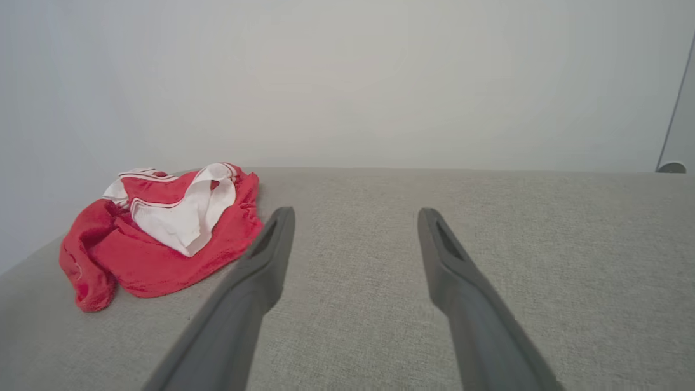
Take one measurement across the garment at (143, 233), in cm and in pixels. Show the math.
Actual span ≈ 21.0 cm
Edges: (59, 253), (255, 207)
Span in pixels = √((255 - 59)² + (253 - 207)²) = 201 px
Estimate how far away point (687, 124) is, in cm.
49.7
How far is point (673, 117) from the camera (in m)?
0.490
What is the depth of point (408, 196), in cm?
38.5
